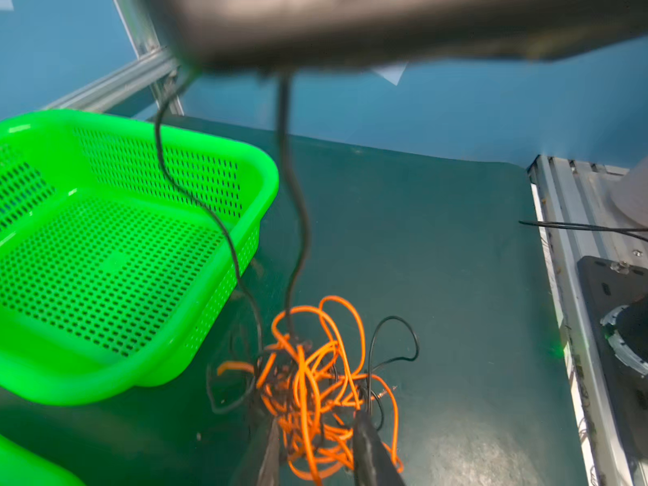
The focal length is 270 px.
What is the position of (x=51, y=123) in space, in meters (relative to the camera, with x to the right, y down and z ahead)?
(-0.342, -0.140, 0.338)

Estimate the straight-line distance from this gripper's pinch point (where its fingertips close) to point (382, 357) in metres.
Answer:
0.177

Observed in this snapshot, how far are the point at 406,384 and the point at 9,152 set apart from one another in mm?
504

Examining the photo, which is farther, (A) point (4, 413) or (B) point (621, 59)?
(B) point (621, 59)

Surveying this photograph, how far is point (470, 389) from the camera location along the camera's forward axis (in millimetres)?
239

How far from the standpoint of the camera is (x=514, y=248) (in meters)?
0.346

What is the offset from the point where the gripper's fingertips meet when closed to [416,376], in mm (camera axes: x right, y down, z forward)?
(88, 57, 151)

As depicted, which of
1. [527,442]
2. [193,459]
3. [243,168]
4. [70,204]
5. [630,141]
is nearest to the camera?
[193,459]

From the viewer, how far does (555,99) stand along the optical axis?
41.6 centimetres

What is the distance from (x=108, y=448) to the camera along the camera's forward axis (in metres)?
0.196

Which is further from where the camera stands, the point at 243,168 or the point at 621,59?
the point at 621,59

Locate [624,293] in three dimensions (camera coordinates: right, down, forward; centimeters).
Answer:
(31.9, 5.1, 29.9)

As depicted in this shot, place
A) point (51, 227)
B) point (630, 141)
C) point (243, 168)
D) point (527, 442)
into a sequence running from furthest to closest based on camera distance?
point (630, 141) → point (51, 227) → point (243, 168) → point (527, 442)

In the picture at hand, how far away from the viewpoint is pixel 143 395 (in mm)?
222

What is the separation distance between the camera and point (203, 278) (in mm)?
193

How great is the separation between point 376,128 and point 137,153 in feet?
1.250

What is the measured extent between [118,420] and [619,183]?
63.3 cm

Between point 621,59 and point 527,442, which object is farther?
point 621,59

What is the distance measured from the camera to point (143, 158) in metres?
0.340

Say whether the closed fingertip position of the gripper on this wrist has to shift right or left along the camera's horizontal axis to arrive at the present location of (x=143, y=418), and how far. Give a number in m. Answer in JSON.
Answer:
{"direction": "left", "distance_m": 0.146}

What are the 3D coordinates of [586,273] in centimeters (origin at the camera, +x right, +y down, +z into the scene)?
(29.2, 3.3, 31.3)

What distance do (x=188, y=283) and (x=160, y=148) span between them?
0.150 meters

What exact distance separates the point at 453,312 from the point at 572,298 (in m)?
0.134

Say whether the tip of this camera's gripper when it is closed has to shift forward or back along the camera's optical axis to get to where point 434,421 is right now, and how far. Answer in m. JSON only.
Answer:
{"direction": "forward", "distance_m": 0.129}

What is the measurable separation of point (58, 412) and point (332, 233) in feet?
1.012

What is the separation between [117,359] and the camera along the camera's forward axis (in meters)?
0.236

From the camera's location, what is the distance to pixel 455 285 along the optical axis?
30.7 centimetres
